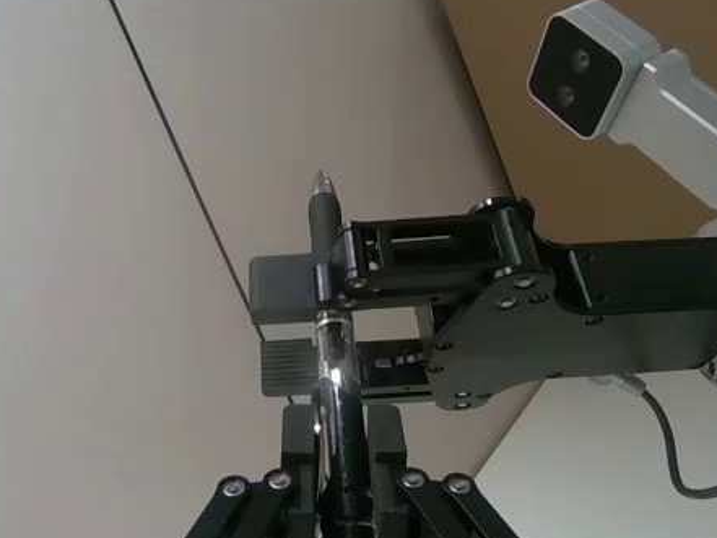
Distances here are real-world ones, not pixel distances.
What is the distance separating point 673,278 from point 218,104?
0.38 meters

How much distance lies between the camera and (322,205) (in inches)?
8.77

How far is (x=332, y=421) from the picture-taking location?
0.563 feet

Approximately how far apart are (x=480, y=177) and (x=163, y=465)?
0.53m

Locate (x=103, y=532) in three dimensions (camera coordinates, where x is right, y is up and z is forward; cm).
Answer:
(-14.6, -15.1, 35.1)

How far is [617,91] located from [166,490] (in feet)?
1.08

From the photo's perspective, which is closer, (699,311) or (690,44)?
(699,311)

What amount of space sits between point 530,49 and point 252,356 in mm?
451

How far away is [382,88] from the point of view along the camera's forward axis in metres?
0.66

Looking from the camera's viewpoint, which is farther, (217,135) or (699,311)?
(217,135)

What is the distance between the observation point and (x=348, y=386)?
0.584 ft

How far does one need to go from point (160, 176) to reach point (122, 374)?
140 mm

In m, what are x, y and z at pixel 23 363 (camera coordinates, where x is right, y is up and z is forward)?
(-0.185, -0.052, 0.340)

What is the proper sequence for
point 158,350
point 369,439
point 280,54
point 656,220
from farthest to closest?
point 656,220 > point 280,54 > point 158,350 > point 369,439

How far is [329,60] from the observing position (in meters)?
0.61

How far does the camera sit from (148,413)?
1.279 ft

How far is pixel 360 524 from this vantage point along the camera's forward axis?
0.16 m

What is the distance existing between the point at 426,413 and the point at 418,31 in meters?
0.43

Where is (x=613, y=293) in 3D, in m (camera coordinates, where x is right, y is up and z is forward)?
(0.073, -0.007, 0.188)

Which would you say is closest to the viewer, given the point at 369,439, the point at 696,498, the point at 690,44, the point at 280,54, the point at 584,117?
the point at 369,439

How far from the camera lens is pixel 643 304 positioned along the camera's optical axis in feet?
0.62

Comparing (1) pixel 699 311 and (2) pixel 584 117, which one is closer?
(1) pixel 699 311

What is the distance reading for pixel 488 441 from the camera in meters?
0.68
